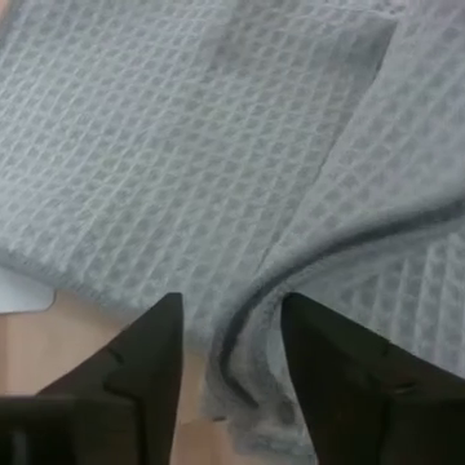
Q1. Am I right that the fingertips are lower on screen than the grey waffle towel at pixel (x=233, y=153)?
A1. Yes.

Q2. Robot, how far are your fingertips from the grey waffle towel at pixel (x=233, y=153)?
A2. About 7.9 cm from the grey waffle towel at pixel (x=233, y=153).

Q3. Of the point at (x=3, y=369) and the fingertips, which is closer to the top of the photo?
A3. The fingertips are closer to the top edge than the point at (x=3, y=369).

